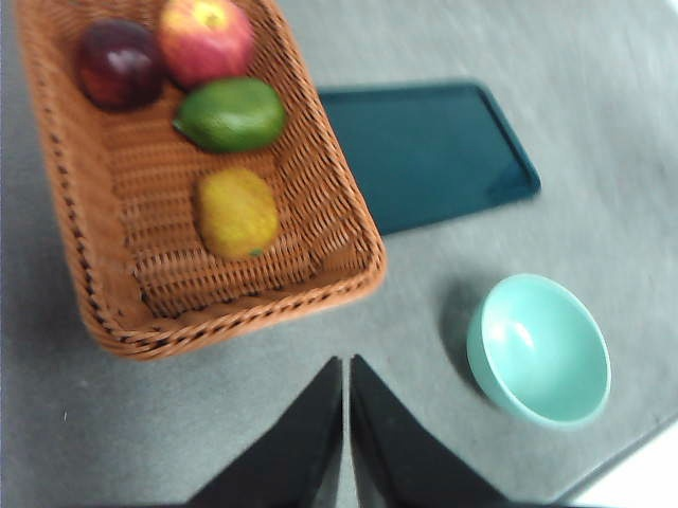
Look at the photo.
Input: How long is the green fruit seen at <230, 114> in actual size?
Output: roughly 0.083 meters
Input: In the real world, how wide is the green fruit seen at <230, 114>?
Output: roughly 0.055 meters
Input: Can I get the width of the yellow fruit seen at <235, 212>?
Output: roughly 0.055 meters
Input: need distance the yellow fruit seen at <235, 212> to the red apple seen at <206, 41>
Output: roughly 0.137 meters
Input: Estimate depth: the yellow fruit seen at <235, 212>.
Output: roughly 0.329 meters
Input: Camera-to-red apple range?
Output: roughly 0.361 meters
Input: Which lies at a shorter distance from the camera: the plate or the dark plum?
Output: the dark plum
